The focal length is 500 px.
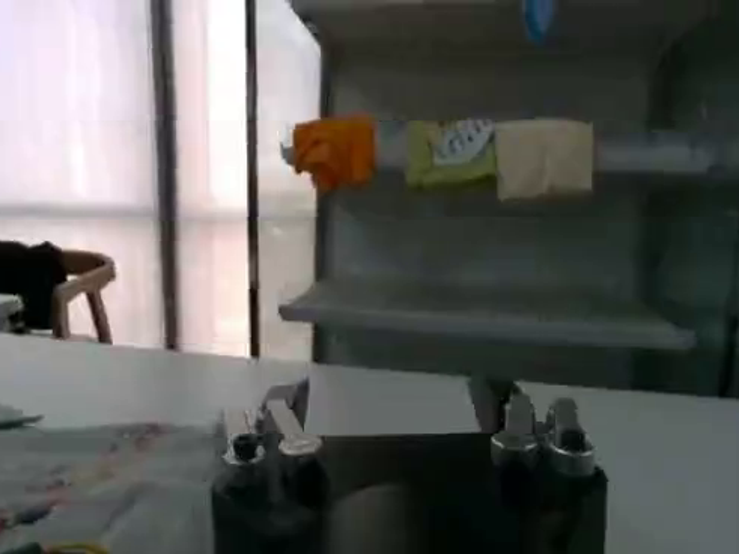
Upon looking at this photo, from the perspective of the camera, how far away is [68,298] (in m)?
1.459

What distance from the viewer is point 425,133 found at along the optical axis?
3.504ft

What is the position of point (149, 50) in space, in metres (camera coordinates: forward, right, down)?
(1.838, -0.801, -0.824)

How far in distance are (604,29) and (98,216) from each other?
186.3cm

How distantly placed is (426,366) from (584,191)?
0.698 meters

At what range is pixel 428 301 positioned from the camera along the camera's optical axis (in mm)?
1231

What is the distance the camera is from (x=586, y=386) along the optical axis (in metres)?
1.389

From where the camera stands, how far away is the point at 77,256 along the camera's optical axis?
6.092 ft

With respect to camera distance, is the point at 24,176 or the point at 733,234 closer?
the point at 733,234

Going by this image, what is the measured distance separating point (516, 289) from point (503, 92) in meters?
0.545

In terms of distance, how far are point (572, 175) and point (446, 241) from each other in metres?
0.490

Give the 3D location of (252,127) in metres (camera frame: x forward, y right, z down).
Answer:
(1.025, -0.239, -0.304)

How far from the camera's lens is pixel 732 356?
89.7 cm

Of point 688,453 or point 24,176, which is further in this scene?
point 24,176

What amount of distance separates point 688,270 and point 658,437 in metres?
0.830

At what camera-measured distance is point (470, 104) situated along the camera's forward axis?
1.399 meters

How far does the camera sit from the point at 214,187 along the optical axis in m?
1.843

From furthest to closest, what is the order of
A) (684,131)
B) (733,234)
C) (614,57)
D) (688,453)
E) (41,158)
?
(41,158)
(614,57)
(684,131)
(733,234)
(688,453)

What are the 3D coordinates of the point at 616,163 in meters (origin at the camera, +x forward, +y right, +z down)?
(0.995, 0.499, -0.229)

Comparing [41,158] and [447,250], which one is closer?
[447,250]

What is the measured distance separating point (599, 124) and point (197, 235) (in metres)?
1.406

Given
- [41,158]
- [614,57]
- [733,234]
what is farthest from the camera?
[41,158]

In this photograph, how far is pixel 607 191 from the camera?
133.3 centimetres
